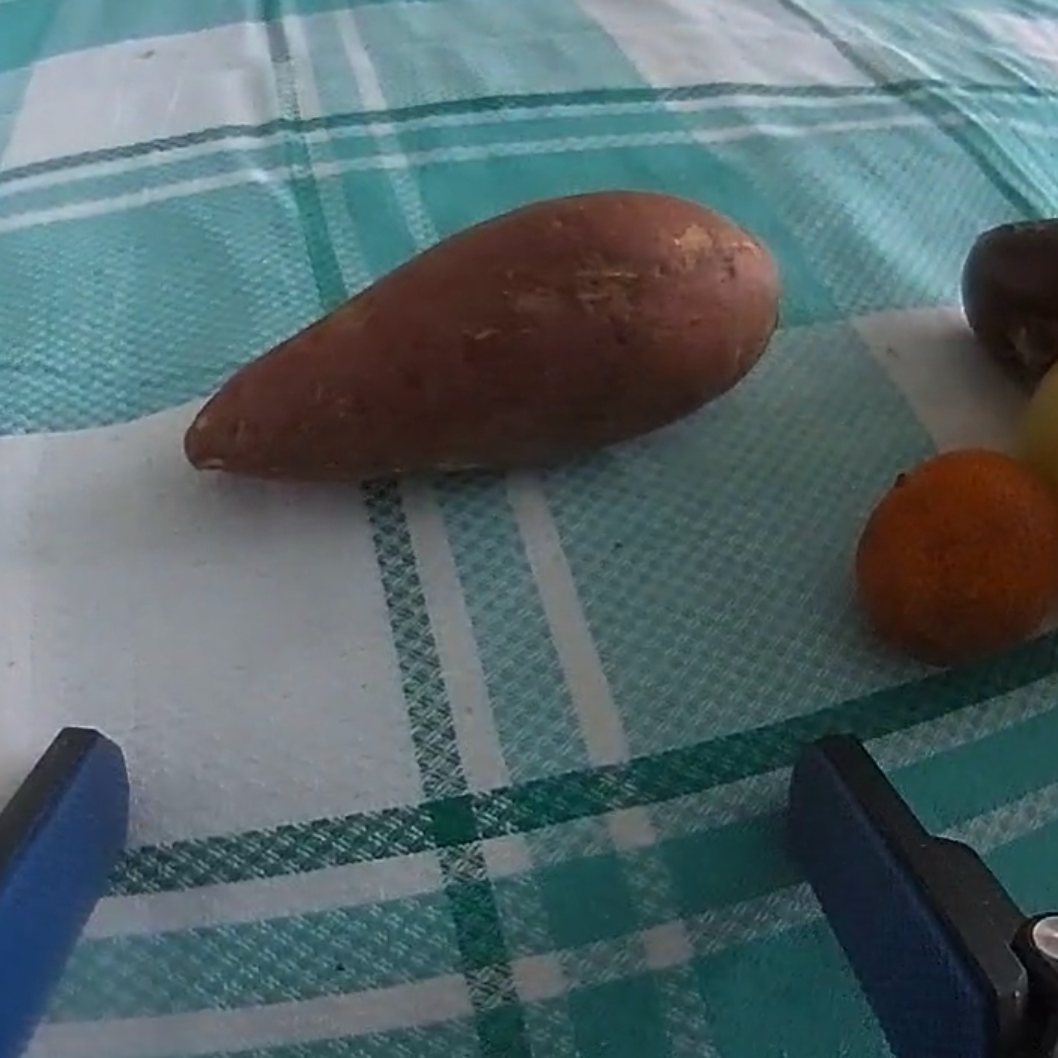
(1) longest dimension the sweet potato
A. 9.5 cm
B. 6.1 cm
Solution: A. 9.5 cm
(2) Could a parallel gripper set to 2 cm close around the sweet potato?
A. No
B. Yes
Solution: A. No
